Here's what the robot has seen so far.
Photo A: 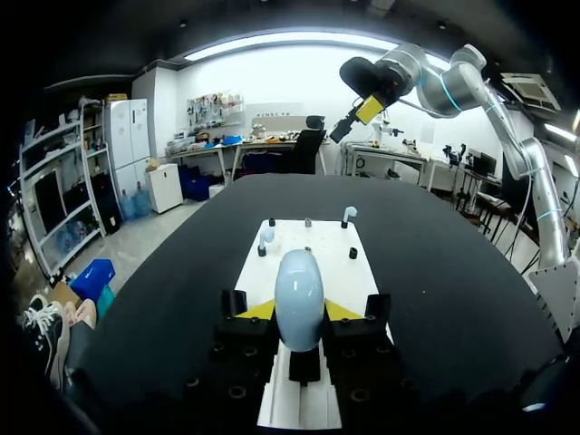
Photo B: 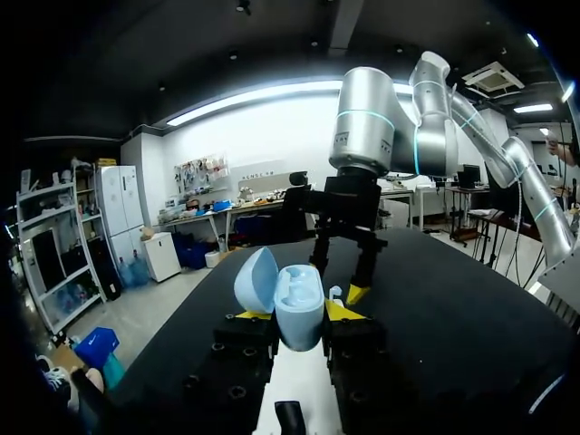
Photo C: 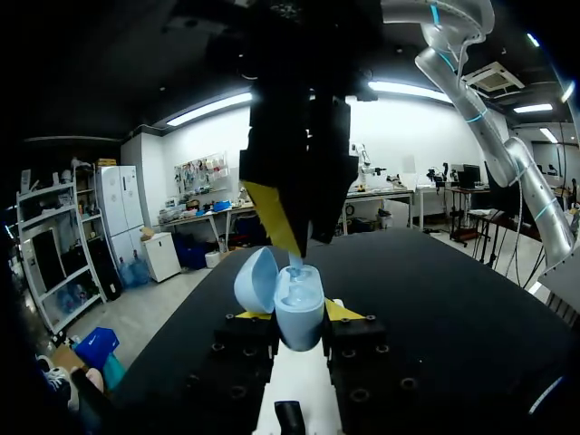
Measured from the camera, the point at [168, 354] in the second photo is 0.2 metres away.
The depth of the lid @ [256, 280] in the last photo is 0.1 metres.
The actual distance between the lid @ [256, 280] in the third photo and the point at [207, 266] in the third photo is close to 2.8 metres.
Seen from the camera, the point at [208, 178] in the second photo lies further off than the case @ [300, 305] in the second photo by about 2.9 metres.
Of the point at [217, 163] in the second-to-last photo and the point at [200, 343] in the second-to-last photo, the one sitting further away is the point at [217, 163] in the second-to-last photo.
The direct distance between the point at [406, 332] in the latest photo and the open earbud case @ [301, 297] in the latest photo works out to 0.2 metres.
